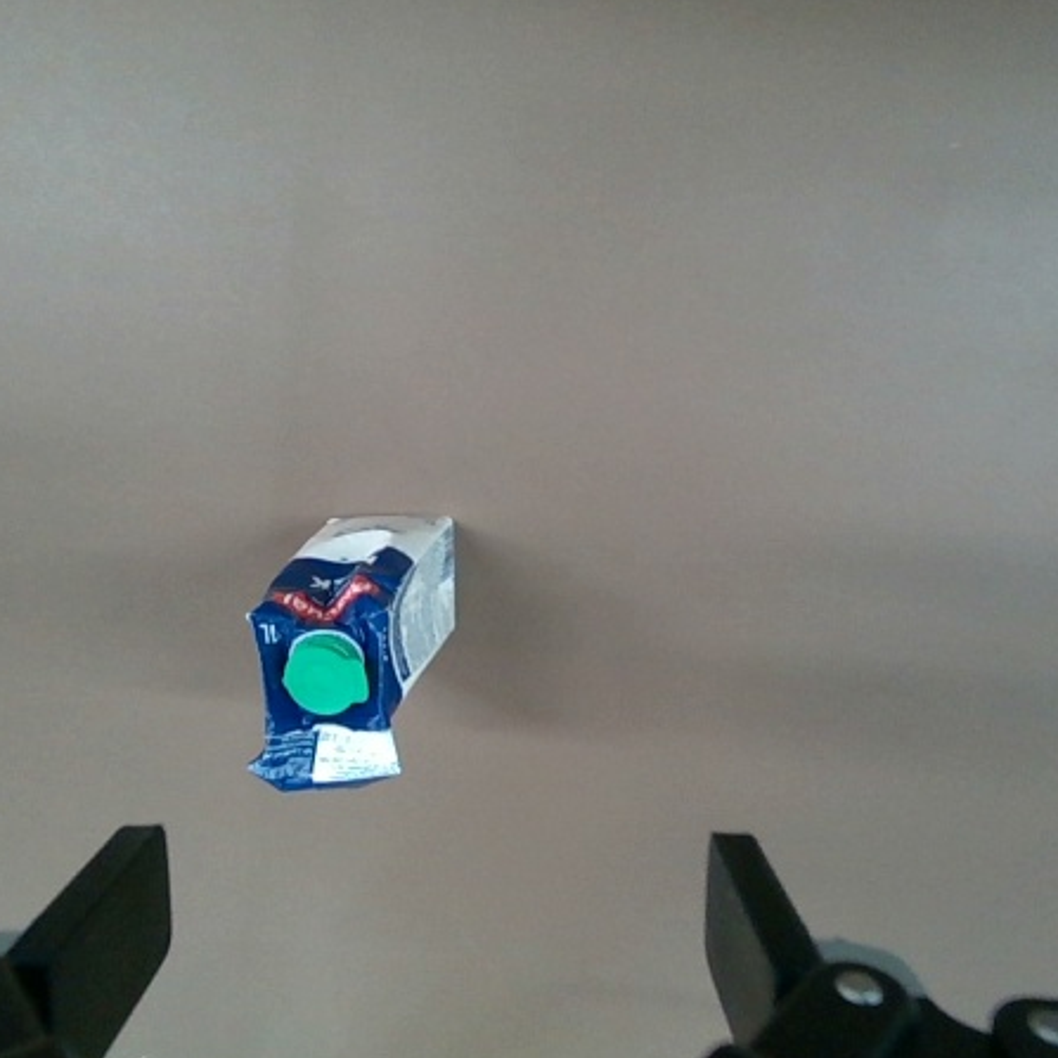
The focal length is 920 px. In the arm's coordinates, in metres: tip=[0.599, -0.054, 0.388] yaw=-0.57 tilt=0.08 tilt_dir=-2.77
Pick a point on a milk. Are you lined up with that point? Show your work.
Milk: at (346, 652)
Where the gripper would land: (514, 504)
Gap right in the image: about -0.059 m
Gap up in the image: about -0.026 m
Image right, in the arm's axes = (cos(yaw), sin(yaw)) = (cos(-0.57), sin(-0.57)) = (0.842, -0.540)
Image up, in the arm's axes = (-sin(yaw), cos(yaw)) = (0.540, 0.842)
Move = gap right * image right + gap up * image up = -0.059 * (0.842, -0.540) + (-0.026) * (0.540, 0.842) = (-0.064, 0.010) m
Target = tip + move = (0.599, -0.054) + (-0.064, 0.010) = (0.535, -0.044) m
Distance to move = sqrt((-0.064)^2 + 0.010^2) = 0.065 m
Lined up (within 0.02 m)? 0.065 >= 0.02, so no
